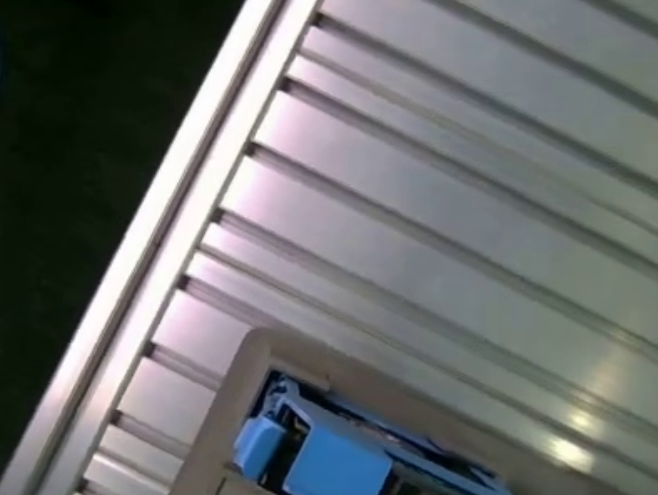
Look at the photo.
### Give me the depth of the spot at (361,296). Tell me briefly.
The spot at (361,296) is at a depth of 35.2 cm.

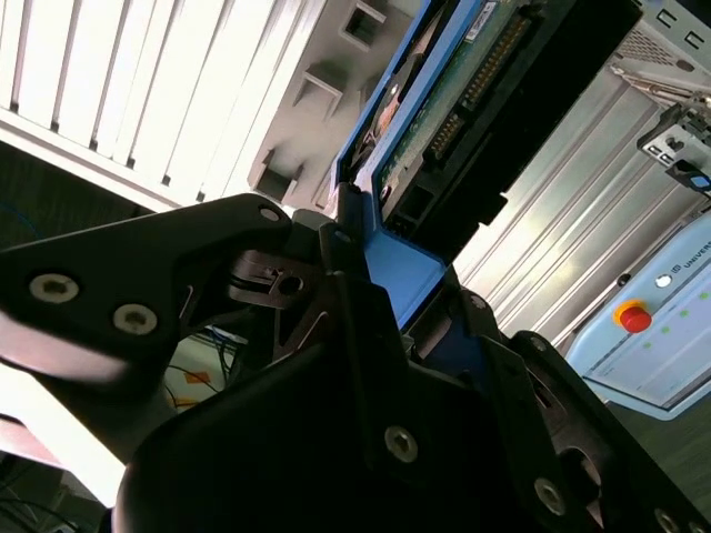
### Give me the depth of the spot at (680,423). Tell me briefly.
The spot at (680,423) is at a depth of 186.0 cm.

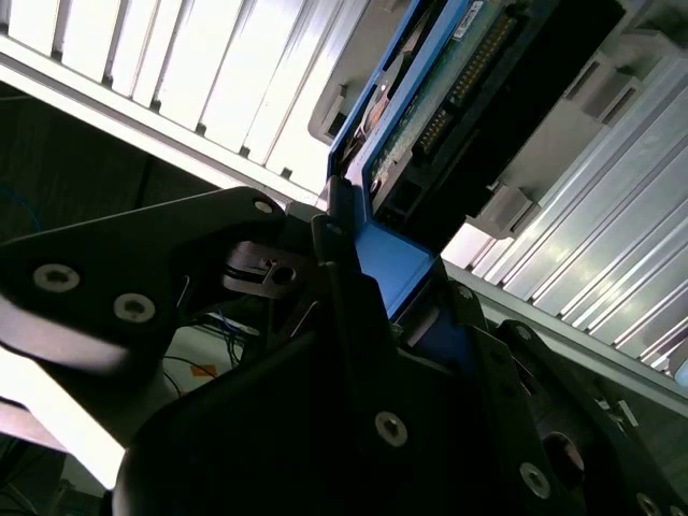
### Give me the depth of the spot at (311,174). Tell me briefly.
The spot at (311,174) is at a depth of 37.4 cm.

